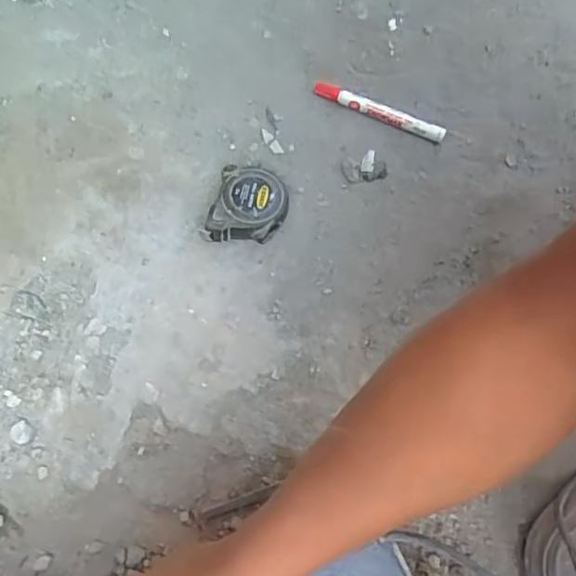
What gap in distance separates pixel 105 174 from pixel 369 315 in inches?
12.14

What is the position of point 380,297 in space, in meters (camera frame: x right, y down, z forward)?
(0.090, 0.009, 0.591)

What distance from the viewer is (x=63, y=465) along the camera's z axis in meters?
0.533

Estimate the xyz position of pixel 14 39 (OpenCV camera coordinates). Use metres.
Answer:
(-0.313, -0.285, 0.669)

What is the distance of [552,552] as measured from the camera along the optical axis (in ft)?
1.611

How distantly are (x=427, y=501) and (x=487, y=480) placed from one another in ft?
0.101

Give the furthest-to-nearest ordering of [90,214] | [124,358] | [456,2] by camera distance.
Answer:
[456,2]
[90,214]
[124,358]

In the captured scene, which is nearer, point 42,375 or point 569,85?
point 42,375

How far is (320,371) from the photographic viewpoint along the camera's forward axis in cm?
57.3

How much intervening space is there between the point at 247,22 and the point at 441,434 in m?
0.559

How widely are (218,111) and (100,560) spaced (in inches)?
17.96

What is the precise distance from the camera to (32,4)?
0.690 meters

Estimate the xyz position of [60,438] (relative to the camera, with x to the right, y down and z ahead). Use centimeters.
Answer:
(-20.4, 13.5, 53.5)

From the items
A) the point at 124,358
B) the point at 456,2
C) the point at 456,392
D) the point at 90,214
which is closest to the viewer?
the point at 456,392

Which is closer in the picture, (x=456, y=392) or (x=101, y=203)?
(x=456, y=392)

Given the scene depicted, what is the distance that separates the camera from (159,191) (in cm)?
61.4

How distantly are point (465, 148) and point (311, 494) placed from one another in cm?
45.7

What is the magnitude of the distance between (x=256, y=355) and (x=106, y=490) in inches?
7.08

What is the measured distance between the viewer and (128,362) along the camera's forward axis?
0.552m

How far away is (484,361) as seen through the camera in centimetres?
28.5

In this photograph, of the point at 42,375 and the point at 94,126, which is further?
the point at 94,126

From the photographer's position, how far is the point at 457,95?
665mm

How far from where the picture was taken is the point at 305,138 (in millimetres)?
644
